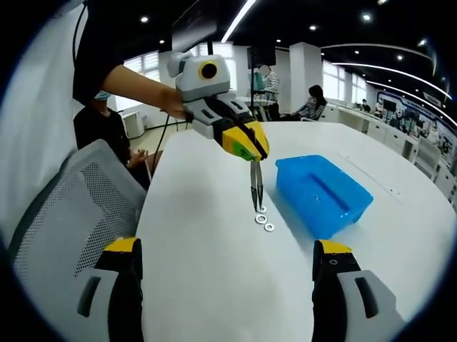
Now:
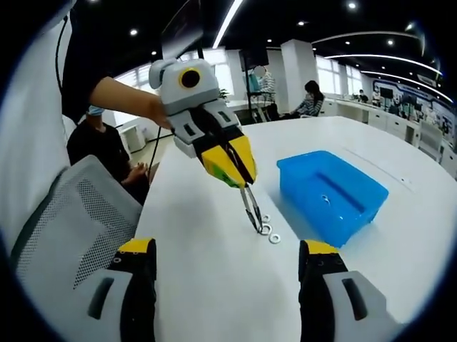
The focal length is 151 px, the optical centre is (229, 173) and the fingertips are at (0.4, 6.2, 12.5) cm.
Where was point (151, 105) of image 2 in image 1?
[163, 94]
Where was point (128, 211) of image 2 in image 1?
[132, 196]
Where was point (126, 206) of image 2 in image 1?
[130, 190]
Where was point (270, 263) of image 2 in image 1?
[264, 248]
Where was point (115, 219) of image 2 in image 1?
[120, 202]
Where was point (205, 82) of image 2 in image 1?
[220, 75]
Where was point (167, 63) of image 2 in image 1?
[186, 55]
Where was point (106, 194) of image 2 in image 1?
[112, 177]
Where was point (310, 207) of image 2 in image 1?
[302, 204]
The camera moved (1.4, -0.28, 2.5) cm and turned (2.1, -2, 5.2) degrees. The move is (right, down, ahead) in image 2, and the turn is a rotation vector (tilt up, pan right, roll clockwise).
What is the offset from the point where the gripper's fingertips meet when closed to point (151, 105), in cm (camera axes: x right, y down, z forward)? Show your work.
In image 1: (163, 94)
Lens distortion: too large to triangulate
Depth by eye ≈ 22.4 cm
Right of the camera ≈ -13.8 cm
Down from the camera ≈ -12.1 cm
From the fingertips = (right, down, depth) - fingertips = (-13.8, -12.1, 22.4) - (0.4, 6.2, 12.5) = (-14.2, -18.3, 9.9) cm
Between the fingers? no
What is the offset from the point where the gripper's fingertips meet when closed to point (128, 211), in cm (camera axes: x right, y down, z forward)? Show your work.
In image 1: (132, 196)
Lens distortion: too large to triangulate
Depth by eye ≈ 24.0 cm
Right of the camera ≈ -19.7 cm
Down from the camera ≈ 7.5 cm
From the fingertips = (right, down, depth) - fingertips = (-19.7, 7.5, 24.0) - (0.4, 6.2, 12.5) = (-20.1, 1.3, 11.5) cm
Between the fingers? no
